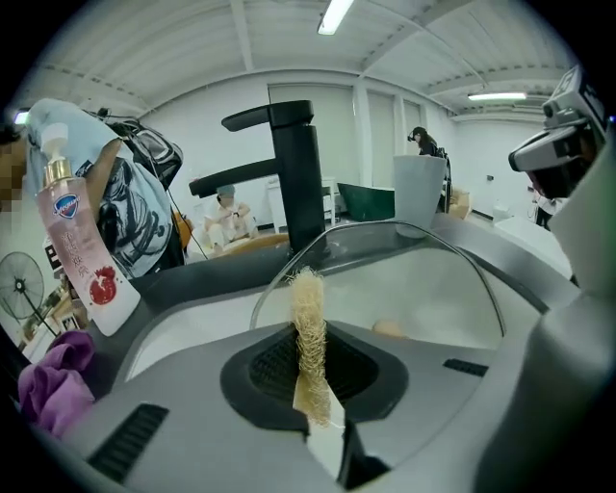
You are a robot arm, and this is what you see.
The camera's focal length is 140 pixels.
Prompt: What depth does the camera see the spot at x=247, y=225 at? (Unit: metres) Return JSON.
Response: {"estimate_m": 1.759}

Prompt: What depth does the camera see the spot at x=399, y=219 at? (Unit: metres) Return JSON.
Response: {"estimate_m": 0.221}

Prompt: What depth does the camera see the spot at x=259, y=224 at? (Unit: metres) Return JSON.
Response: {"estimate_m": 2.648}

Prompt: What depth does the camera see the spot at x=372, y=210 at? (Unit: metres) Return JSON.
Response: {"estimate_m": 2.317}

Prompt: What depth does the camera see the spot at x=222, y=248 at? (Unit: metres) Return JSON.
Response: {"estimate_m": 1.556}

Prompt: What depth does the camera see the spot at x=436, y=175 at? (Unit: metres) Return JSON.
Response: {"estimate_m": 0.146}

